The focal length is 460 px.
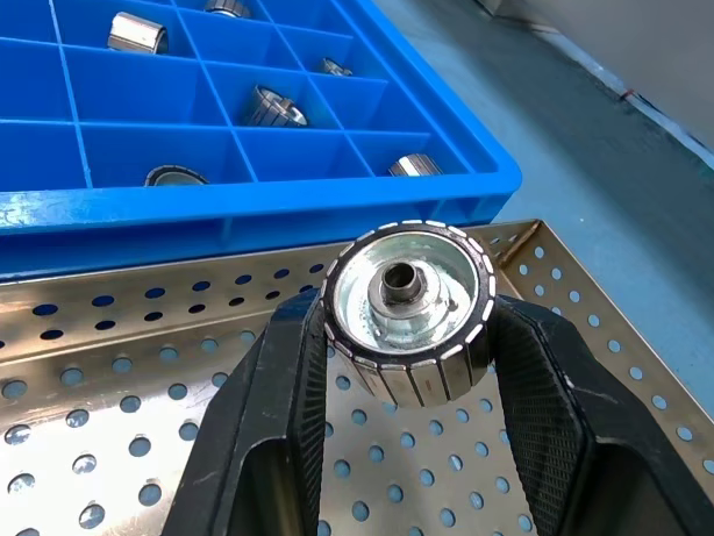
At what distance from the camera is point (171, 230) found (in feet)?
0.460

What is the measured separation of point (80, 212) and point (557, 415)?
0.119 m

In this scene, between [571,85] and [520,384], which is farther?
[571,85]

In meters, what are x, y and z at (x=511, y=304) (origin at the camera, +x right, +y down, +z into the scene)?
(0.029, 0.007, 0.087)

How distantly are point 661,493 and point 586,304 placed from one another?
0.191 metres

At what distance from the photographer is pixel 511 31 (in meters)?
0.563

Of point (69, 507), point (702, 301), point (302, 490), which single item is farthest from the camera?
point (702, 301)

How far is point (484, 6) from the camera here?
59.5 centimetres

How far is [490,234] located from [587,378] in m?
0.168

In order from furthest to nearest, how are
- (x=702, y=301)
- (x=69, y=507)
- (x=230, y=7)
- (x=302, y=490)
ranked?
(x=702, y=301) > (x=230, y=7) > (x=69, y=507) > (x=302, y=490)

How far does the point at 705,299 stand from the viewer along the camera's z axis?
13.07 inches

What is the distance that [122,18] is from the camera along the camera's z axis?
0.205 meters

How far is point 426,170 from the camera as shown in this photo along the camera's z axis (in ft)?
0.739

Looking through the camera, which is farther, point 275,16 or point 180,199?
point 275,16

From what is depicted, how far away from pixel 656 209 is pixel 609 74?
10.55 inches

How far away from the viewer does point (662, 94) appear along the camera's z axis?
0.508 meters

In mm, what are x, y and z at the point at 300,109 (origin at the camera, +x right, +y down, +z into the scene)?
(-30, -85, 247)

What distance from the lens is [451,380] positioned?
3.61 inches

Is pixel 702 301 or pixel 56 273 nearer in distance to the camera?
pixel 56 273

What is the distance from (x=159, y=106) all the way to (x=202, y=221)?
103 millimetres

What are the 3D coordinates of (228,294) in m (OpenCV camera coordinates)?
(-0.047, 0.010, 0.169)

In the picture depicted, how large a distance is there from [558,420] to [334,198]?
0.112 metres

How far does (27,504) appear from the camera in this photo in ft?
0.414
